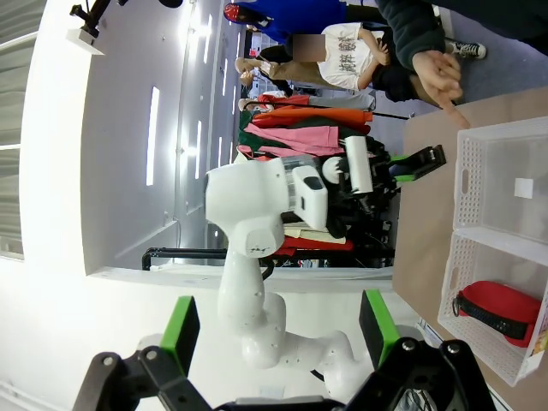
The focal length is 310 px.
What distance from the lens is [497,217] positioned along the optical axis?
0.524m

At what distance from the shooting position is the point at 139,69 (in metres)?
2.451

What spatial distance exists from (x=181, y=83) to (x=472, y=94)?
335.4 cm

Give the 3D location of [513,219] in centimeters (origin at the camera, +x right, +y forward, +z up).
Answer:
(45.9, 47.4, -1.8)

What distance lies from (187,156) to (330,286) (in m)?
2.788

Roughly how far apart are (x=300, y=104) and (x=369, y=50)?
627 millimetres

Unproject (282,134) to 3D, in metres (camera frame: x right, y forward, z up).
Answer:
(0.042, 1.783, 0.442)

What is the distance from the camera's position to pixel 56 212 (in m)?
1.704

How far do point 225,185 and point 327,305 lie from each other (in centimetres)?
164.2

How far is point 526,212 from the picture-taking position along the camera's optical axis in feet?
1.436

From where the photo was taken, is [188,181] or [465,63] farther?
[188,181]

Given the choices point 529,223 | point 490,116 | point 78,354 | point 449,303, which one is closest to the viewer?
point 529,223

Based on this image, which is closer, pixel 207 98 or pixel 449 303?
pixel 449 303

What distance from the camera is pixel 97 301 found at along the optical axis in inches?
69.12

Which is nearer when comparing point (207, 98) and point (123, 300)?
point (123, 300)

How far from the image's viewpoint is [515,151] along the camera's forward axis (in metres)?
0.462

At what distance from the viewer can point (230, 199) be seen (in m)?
0.448

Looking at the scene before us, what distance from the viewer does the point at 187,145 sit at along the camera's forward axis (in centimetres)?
400.0

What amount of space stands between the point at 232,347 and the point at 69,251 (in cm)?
123.0

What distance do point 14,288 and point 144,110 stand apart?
1.958 m

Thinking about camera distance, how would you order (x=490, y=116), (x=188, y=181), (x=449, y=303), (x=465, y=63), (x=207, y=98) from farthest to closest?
(x=207, y=98) > (x=188, y=181) > (x=465, y=63) > (x=449, y=303) > (x=490, y=116)

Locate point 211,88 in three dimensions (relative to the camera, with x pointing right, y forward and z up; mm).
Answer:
(-1084, 5004, 2099)

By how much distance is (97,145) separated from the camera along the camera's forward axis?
1.903 m
